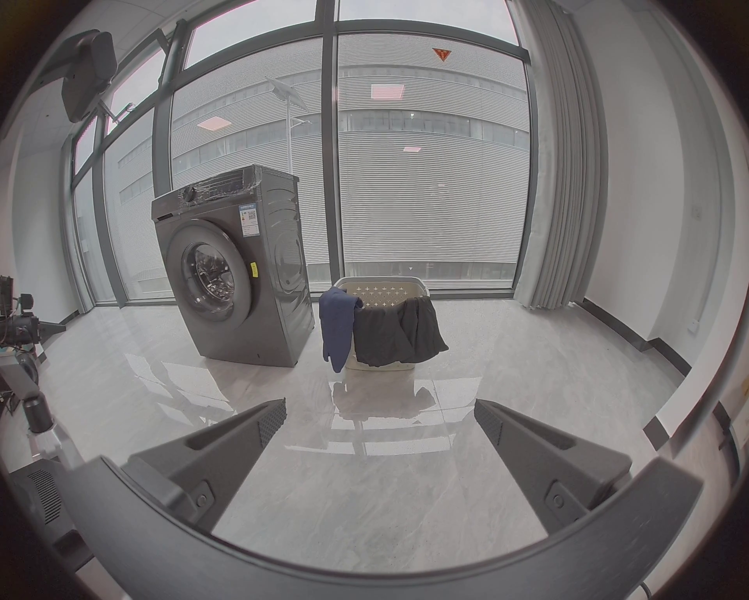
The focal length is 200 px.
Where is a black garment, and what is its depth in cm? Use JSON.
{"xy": [404, 332], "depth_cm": 71.3}
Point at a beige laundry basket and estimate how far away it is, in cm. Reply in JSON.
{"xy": [375, 290], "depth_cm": 95.6}
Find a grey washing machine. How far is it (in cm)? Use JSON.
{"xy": [230, 230], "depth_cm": 59.8}
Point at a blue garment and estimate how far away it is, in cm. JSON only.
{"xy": [336, 305], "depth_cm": 68.9}
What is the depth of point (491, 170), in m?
1.185
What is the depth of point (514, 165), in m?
1.152
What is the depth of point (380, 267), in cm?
149.1
